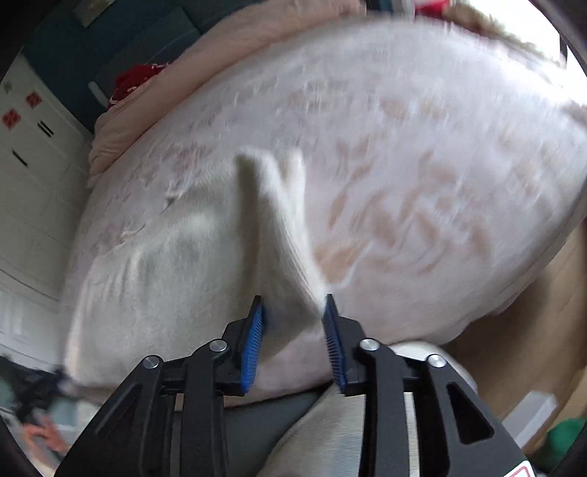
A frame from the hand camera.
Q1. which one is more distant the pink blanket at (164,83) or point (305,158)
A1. The pink blanket at (164,83).

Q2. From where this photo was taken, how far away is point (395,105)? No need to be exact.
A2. 278 mm.

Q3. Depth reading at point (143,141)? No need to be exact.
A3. 679 mm.

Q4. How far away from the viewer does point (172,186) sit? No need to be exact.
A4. 390 mm.

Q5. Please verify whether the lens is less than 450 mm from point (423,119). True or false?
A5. True.

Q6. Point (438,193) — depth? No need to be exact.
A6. 193 mm.

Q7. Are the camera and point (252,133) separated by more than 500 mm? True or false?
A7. False.

